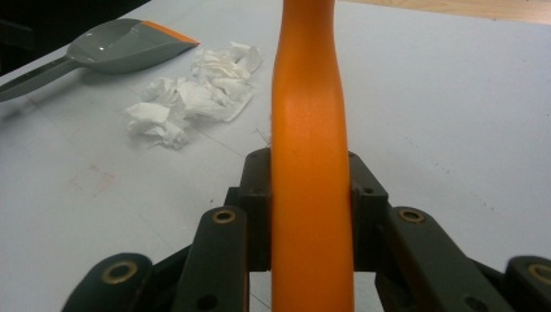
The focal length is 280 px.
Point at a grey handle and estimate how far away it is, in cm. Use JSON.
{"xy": [40, 76], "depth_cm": 38.3}
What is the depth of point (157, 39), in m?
0.442
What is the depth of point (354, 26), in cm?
35.8
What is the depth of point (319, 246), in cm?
7.3
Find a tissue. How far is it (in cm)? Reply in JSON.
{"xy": [213, 96], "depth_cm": 28.5}
